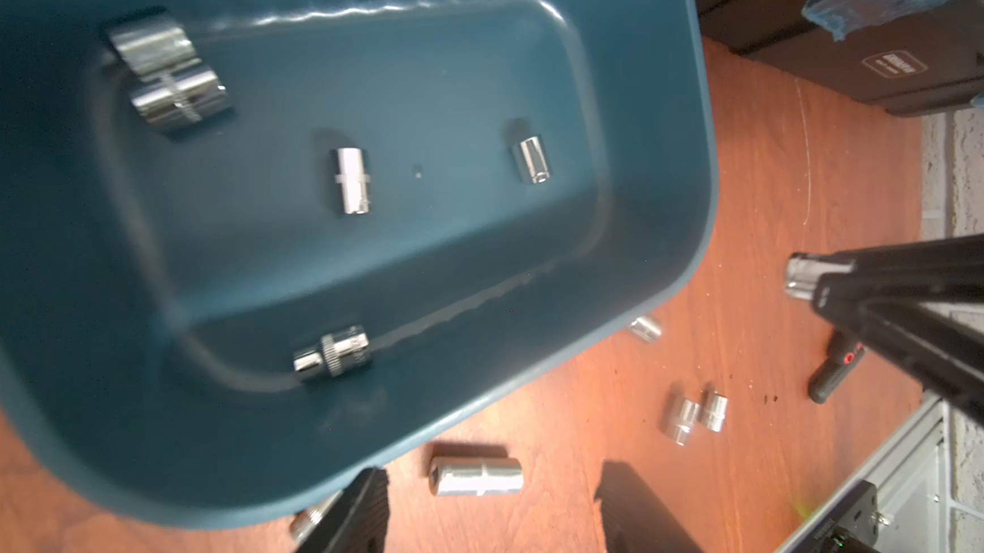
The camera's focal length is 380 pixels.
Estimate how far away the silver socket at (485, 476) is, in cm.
20.0
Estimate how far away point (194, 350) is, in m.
0.144
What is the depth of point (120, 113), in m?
0.133
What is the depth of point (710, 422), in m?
0.281
